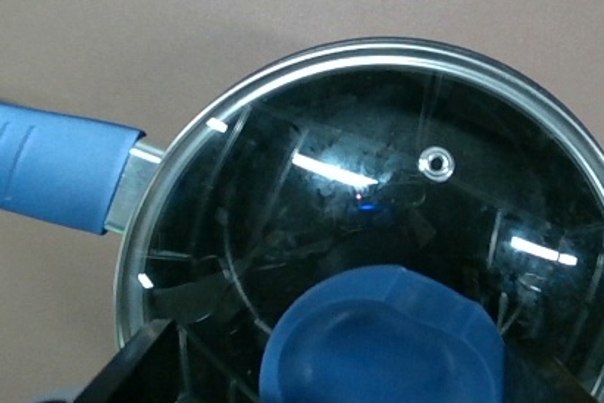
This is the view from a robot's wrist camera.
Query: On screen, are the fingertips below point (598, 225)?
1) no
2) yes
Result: 2
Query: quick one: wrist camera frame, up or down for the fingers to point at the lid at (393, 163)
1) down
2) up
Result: 2
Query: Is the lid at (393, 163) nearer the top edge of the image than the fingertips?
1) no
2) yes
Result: 2
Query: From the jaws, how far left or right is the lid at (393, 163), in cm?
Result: Right by 1.4 cm.
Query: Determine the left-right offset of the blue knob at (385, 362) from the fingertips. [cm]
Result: Right by 1.1 cm.
